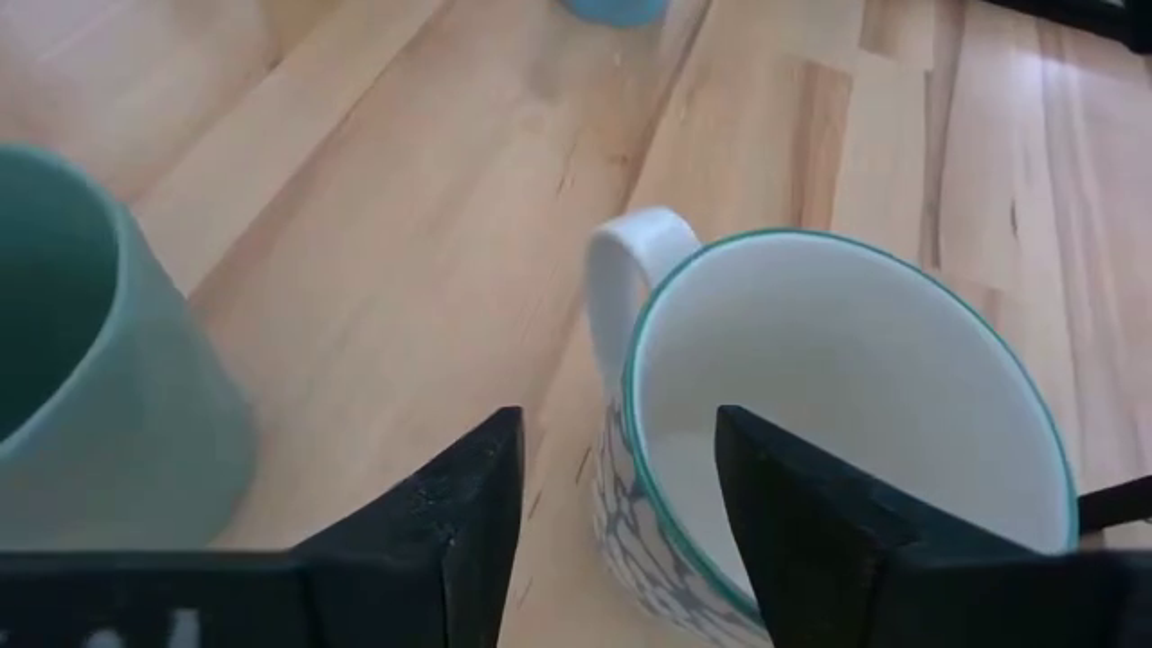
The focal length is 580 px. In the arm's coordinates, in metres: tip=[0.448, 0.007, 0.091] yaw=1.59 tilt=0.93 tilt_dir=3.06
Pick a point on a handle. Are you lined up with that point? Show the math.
Handle: pixel (641, 243)
Where the gripper would land, going straight down: (630, 426)
Gap right in the picture ≈ 0.004 m
Gap up in the picture ≈ 0.042 m
Picture right, in the arm's axes = (cos(yaw), sin(yaw)) = (cos(1.59), sin(1.59)) = (-0.019, 1.000)
Picture up, in the arm's axes = (-sin(yaw), cos(yaw)) = (-1.000, -0.019)
Move = gap right × picture right + gap up × picture up = 0.004 × (-0.019, 1.000) + 0.042 × (-1.000, -0.019) = (-0.042, 0.003) m
Target = tip + move = (0.448, 0.007) + (-0.042, 0.003) = (0.406, 0.010) m
Length of the move = √((-0.042)² + 0.003²) = 0.042 m
Lined up (within 0.02 m)? 0.042 ≥ 0.02, so no
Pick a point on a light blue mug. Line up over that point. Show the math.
Light blue mug: pixel (126, 423)
Where the gripper would land, going straight down: (630, 426)
Gap right in the picture ≈ -0.099 m
Gap up in the picture ≈ 0.002 m
Picture right, in the arm's axes = (cos(yaw), sin(yaw)) = (cos(1.59), sin(1.59)) = (-0.019, 1.000)
Picture up, in the arm's axes = (-sin(yaw), cos(yaw)) = (-1.000, -0.019)
Move = gap right × picture right + gap up × picture up = -0.099 × (-0.019, 1.000) + 0.002 × (-1.000, -0.019) = (0.000, -0.099) m
Target = tip + move = (0.448, 0.007) + (0.000, -0.099) = (0.448, -0.092) m
Length of the move = √(0.000² + (-0.099)²) = 0.099 m
Lined up before moving (within 0.02 m)? 0.099 ≥ 0.02, so no
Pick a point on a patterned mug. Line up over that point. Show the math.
Patterned mug: pixel (789, 324)
Where the gripper would land, going straight down: (630, 426)
Gap right in the picture ≈ 0.043 m
Gap up in the picture ≈ 0.031 m
Picture right, in the arm's axes = (cos(yaw), sin(yaw)) = (cos(1.59), sin(1.59)) = (-0.019, 1.000)
Picture up, in the arm's axes = (-sin(yaw), cos(yaw)) = (-1.000, -0.019)
Move = gap right × picture right + gap up × picture up = 0.043 × (-0.019, 1.000) + 0.031 × (-1.000, -0.019) = (-0.032, 0.042) m
Target = tip + move = (0.448, 0.007) + (-0.032, 0.042) = (0.416, 0.049) m
Length of the move = √((-0.032)² + 0.042²) = 0.053 m
Lined up before moving (within 0.02 m)? 0.053 ≥ 0.02, so no
